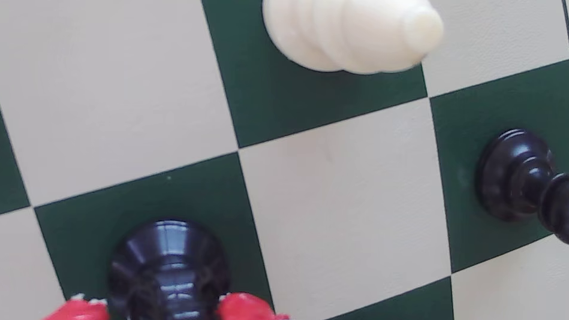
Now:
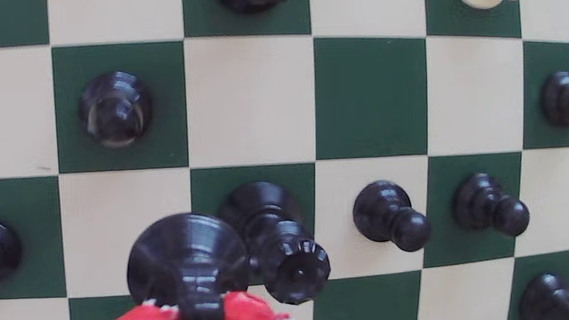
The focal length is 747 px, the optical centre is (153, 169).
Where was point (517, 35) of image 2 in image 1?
[416, 93]
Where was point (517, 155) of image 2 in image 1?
[443, 283]
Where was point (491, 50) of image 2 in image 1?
[368, 134]
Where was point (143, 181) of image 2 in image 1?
out of view
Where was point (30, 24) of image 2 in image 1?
out of view
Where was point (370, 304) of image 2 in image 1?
out of view
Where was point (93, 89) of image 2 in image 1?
out of view
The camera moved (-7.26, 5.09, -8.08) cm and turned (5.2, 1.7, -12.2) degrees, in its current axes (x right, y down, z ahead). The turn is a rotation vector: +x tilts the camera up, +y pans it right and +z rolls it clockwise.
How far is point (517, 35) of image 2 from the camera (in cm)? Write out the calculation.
Match in image 1: (416, 93)
Lens distortion: too large to triangulate
Depth by eye ≈ 20.9 cm
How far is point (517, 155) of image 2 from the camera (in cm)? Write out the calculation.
Match in image 1: (443, 283)
Lens distortion: too large to triangulate
Depth by eye ≈ 21.6 cm
